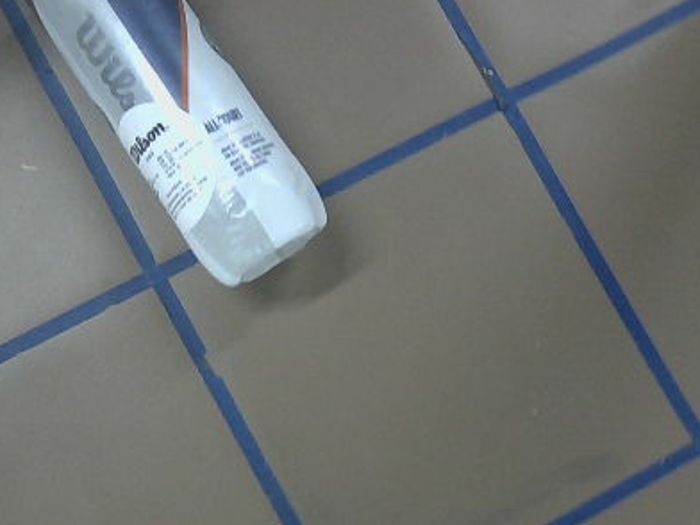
[request] Need depth of the surface at (370, 284) from the camera.
[reply] 19.5 in.
[request] Checking: how far is the surface at (406, 286) from my camera right now?
[reply] 19.6 in.
[request] What is the distance between the camera and the surface at (152, 127)?
[reply] 16.8 in.
[request] How far away does the surface at (697, 100) sit from the point where this was shot?
[reply] 21.3 in.
